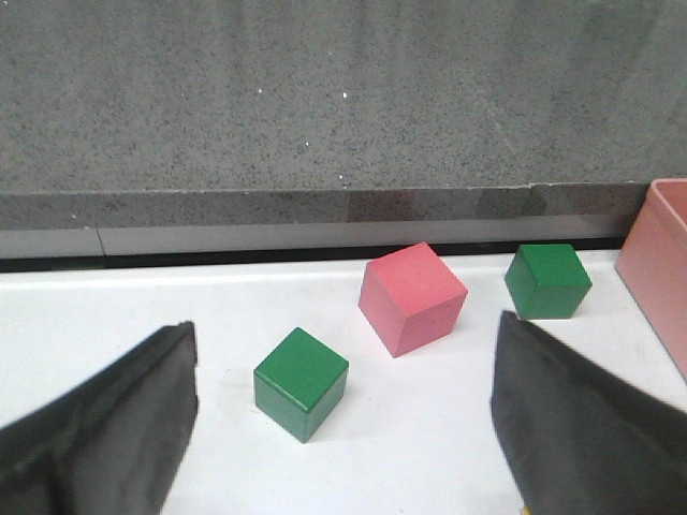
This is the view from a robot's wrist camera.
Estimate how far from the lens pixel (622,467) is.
73 mm

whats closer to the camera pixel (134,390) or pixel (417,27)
pixel (134,390)

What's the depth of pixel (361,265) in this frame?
507 mm

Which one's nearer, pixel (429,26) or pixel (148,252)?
pixel (148,252)

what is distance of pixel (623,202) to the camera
491 mm

